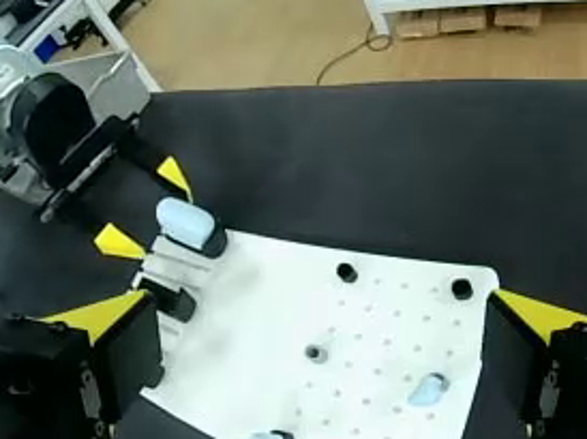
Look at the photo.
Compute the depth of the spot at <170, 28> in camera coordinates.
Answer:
The camera is 107.7 in from the spot at <170, 28>.
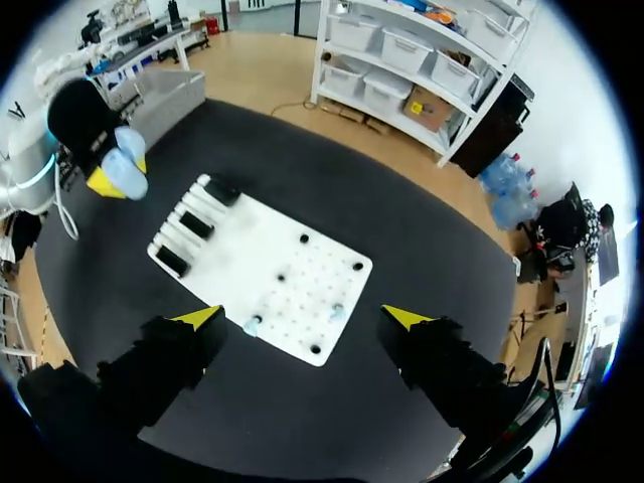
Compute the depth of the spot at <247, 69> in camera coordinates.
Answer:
The camera is 67.4 in from the spot at <247, 69>.
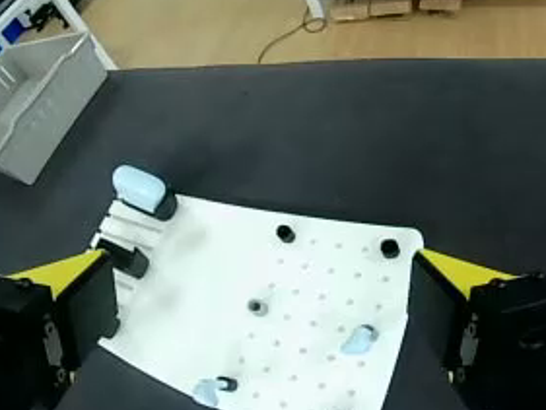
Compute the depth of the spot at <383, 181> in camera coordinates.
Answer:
The camera is 12.4 in from the spot at <383, 181>.
